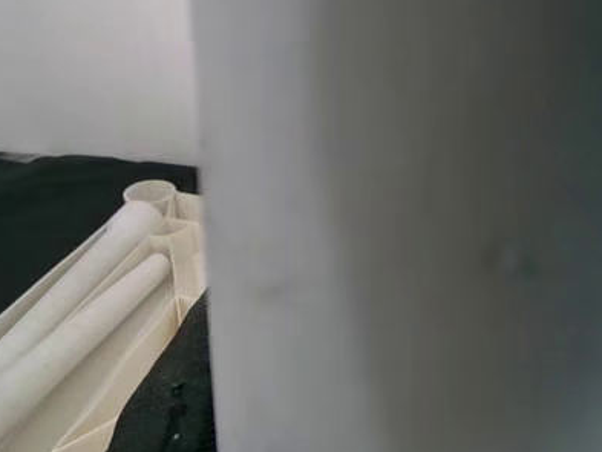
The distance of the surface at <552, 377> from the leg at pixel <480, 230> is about 1.7 centimetres.
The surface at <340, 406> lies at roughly 5.7 centimetres from the camera.
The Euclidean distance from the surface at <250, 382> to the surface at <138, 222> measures 59.3 centimetres.
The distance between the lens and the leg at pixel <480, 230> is 4.9 centimetres.
